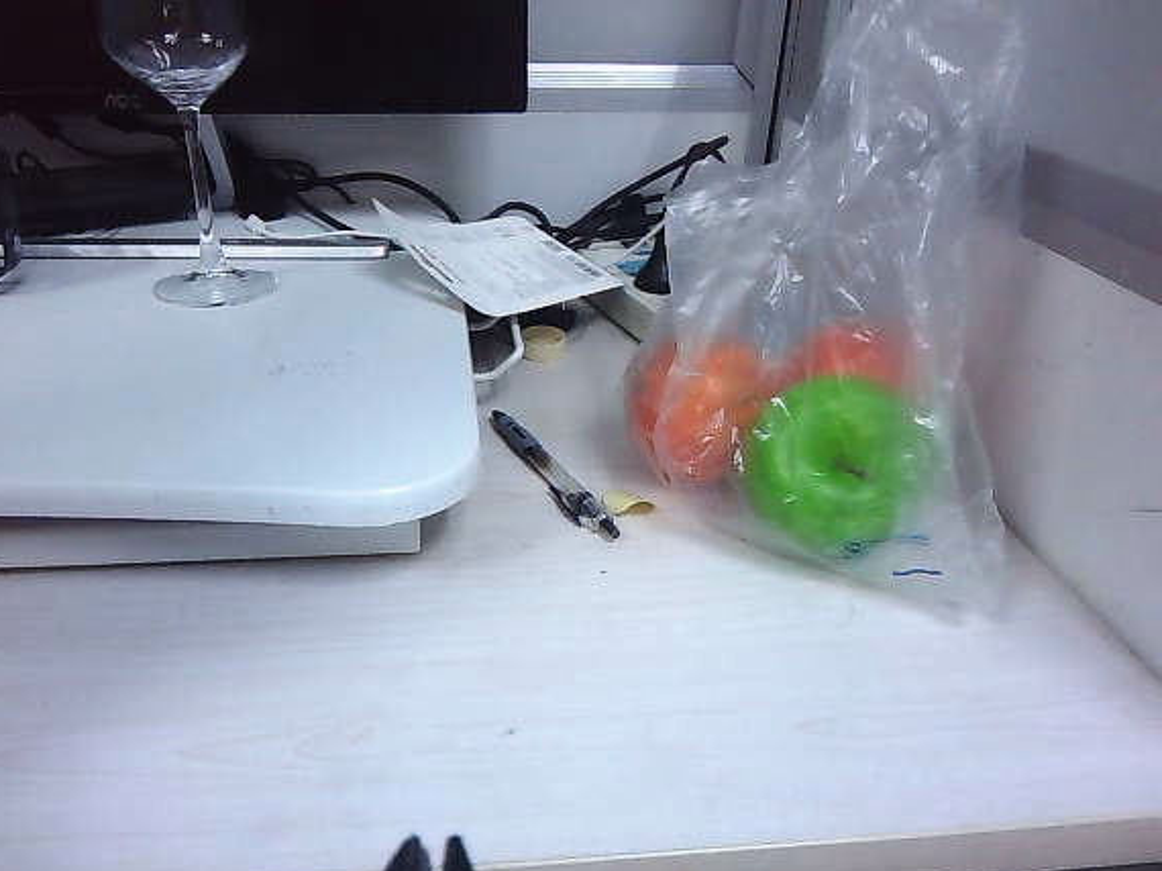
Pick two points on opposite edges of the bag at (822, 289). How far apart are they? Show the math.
Physical size ~ 21.9 cm
Opposite edges: (810, 559), (834, 46)
Apparent size = sqrt((834 - 810)**2 + (559 - 46)**2) = 514 px
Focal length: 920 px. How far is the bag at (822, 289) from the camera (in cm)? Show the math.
Distance = focal length * physical size / apparent size = 920 * 21.9 / 514 = 39.2 cm
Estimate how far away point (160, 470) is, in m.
0.381
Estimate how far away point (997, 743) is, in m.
0.337
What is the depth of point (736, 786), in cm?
31.7
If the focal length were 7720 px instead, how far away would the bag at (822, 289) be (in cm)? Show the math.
Distance = focal length * physical size / apparent size = 7720 * 21.9 / 514 = 328.9 cm
